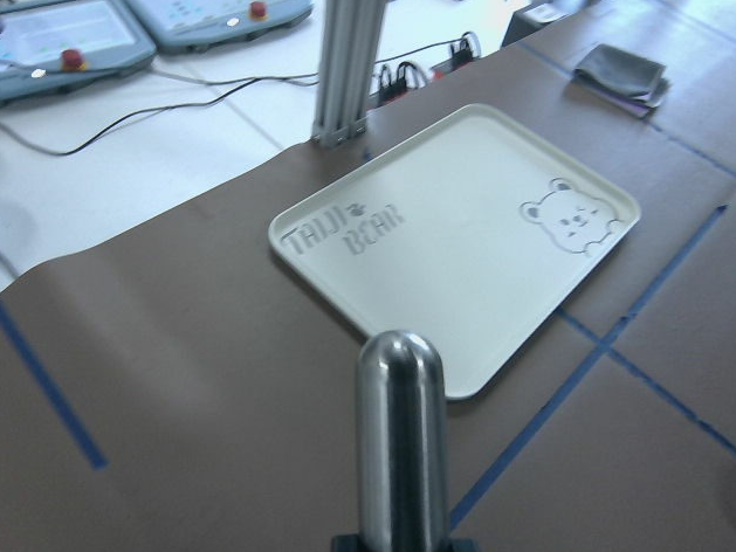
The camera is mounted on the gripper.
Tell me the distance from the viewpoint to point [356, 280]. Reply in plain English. Roughly 54.3 cm from the viewpoint.
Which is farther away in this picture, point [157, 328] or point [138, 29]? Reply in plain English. Point [138, 29], I'd say.
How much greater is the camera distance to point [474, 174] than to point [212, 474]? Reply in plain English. Point [474, 174] sits 26.2 cm further back.
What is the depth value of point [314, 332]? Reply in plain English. It's about 50.0 cm away.
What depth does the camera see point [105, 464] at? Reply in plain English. That's 40.3 cm.
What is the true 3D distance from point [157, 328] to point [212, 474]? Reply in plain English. roughly 14.3 cm
